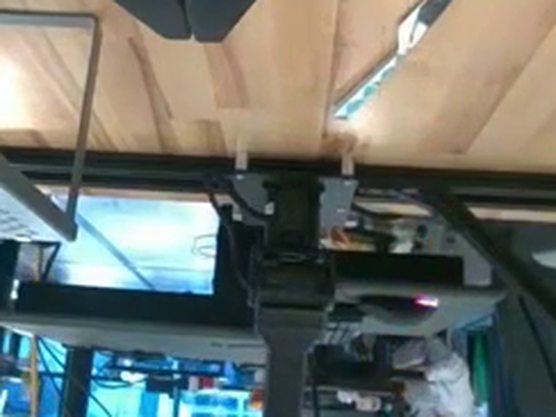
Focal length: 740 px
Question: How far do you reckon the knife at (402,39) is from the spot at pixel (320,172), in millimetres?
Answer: 262mm

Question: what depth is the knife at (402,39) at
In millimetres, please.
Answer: 503mm

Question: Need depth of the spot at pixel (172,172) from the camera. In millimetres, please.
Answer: 772mm

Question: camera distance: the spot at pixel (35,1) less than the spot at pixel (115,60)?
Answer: yes

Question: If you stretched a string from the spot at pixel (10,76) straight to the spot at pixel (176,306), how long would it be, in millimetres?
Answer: 580mm

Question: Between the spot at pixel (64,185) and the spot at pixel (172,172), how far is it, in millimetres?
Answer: 150mm

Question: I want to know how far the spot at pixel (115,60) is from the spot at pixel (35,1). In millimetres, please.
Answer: 95mm

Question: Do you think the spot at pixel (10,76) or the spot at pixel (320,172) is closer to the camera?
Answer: the spot at pixel (10,76)

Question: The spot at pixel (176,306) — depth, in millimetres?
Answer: 1113mm

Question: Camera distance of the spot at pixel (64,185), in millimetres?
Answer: 840mm

